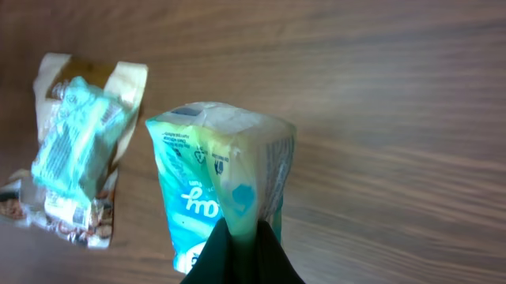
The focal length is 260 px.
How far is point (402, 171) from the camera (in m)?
0.225
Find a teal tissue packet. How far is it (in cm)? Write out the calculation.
Location: (71, 162)
Opposite edges: (59, 194), (103, 91)
Apparent size = sqrt((103 - 59)**2 + (194 - 91)**2) = 112 px
Real size ~ 12.2 cm
Depth = focal length * real size / apparent size = 260 * 12.2 / 112 = 28.3 cm
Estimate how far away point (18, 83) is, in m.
0.367
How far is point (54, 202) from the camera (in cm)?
28.9
